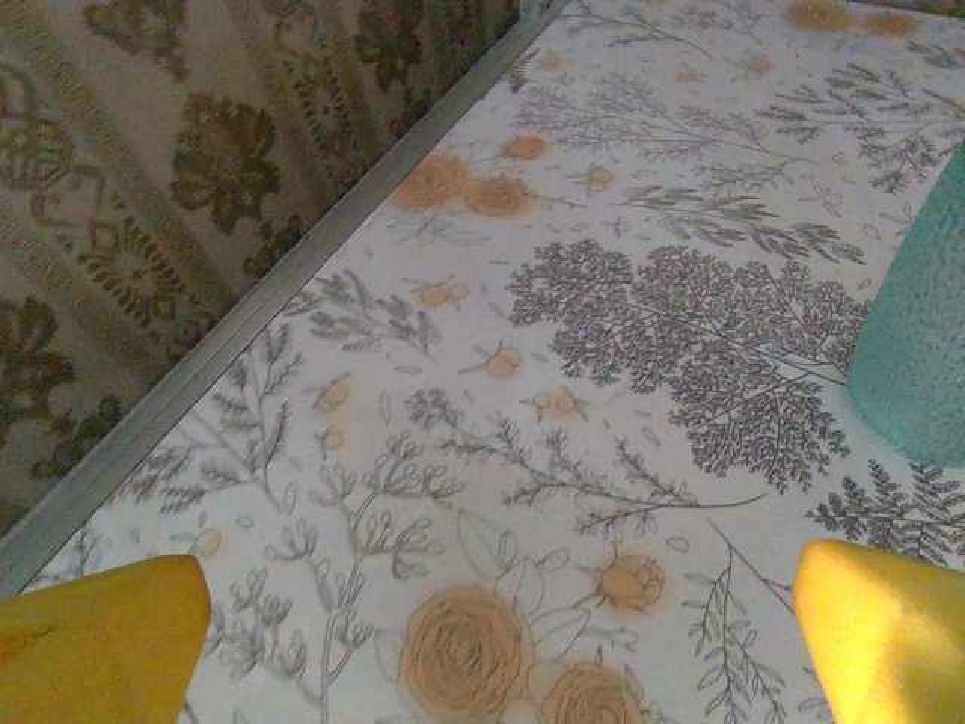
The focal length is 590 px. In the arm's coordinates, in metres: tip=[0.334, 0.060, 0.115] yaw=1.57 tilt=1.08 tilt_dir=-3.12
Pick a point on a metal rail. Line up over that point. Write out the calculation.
Metal rail: pixel (287, 287)
Where the gripper would land: (514, 673)
Error right in the image ≈ -0.100 m
Error up in the image ≈ 0.164 m
Image right, in the arm's axes = (cos(yaw), sin(yaw)) = (cos(1.57), sin(1.57)) = (0.001, 1.000)
Image up, in the arm's axes = (-sin(yaw), cos(yaw)) = (-1.000, 0.001)
Move = error right × image right + error up × image up = -0.100 × (0.001, 1.000) + 0.164 × (-1.000, 0.001) = (-0.164, -0.100) m
New position = tip + move = (0.334, 0.060) + (-0.164, -0.100) = (0.170, -0.040) m
Distance to move = √((-0.164)² + (-0.100)²) = 0.192 m
Lined up before moving (within 0.02 m)? 0.192 ≥ 0.02, so no
